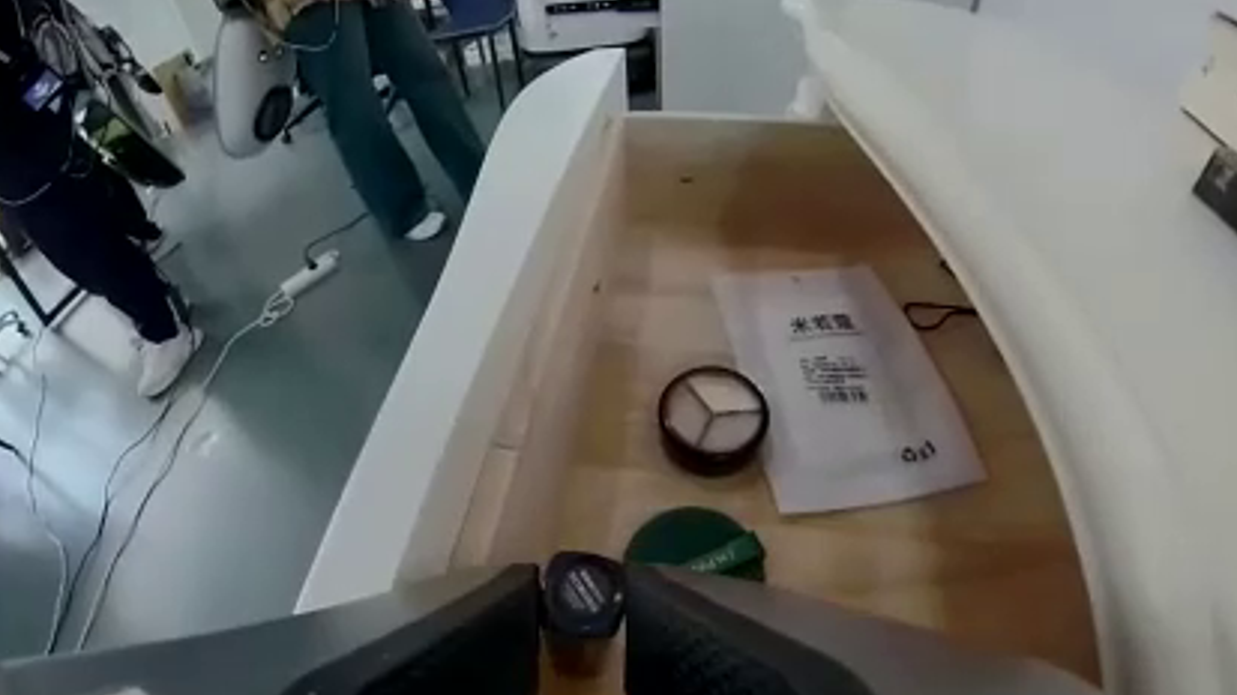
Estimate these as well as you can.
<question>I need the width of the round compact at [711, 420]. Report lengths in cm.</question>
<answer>5.0 centimetres</answer>
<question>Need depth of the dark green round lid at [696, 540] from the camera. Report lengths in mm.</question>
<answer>168 millimetres</answer>
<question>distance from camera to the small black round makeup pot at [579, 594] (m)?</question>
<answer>0.098 metres</answer>
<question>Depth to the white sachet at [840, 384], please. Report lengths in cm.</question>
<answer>21.2 centimetres</answer>
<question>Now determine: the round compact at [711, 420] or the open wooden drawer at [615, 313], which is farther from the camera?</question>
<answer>The open wooden drawer</answer>
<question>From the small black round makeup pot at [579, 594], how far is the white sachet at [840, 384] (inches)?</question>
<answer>7.0 inches</answer>
